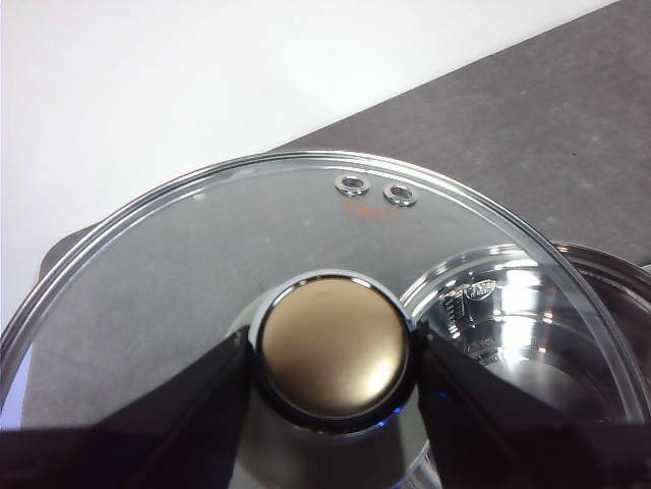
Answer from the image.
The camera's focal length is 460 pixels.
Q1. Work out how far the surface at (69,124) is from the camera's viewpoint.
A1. 697 millimeters

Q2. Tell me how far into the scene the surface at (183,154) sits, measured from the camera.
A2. 786 millimeters

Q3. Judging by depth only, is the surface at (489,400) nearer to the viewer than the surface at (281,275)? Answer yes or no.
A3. Yes

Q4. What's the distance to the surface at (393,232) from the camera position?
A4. 188 millimeters

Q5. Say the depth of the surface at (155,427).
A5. 79 millimeters

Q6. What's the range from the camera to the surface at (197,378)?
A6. 97 millimeters

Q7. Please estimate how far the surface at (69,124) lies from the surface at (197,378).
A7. 734 millimeters

